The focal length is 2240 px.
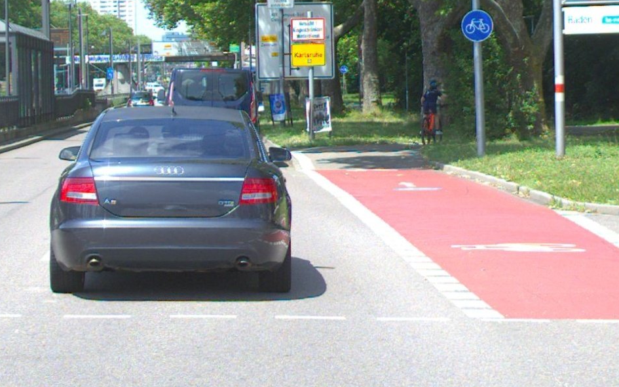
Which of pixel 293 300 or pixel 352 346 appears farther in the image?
pixel 293 300

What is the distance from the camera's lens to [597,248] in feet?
72.8

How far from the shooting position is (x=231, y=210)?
16.0 metres

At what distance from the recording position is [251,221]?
52.5ft

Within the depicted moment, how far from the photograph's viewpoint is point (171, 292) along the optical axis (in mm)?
16493

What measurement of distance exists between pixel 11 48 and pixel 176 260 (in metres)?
50.3

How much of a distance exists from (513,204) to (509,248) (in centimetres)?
715

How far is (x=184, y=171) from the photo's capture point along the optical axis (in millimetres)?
15788

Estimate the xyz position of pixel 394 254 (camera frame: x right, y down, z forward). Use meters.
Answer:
(0.79, 0.57, 20.99)

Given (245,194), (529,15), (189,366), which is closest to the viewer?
(189,366)

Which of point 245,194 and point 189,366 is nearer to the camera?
point 189,366

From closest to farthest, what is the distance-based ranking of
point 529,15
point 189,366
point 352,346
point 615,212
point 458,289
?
1. point 189,366
2. point 352,346
3. point 458,289
4. point 615,212
5. point 529,15

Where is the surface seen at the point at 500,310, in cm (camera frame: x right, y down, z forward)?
(136, 83, 1600)

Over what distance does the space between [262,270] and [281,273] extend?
261 millimetres

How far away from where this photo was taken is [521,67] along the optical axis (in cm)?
4913

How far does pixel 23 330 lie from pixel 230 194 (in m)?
2.35

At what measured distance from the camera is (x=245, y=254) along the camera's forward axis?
16.0m

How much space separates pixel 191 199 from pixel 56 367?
11.9 ft

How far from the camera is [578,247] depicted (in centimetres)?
2216

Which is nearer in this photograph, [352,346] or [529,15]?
[352,346]

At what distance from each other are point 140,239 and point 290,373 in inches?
154

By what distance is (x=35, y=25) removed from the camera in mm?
65480

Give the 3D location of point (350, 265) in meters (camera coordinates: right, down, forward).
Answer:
(0.36, 0.63, 19.80)
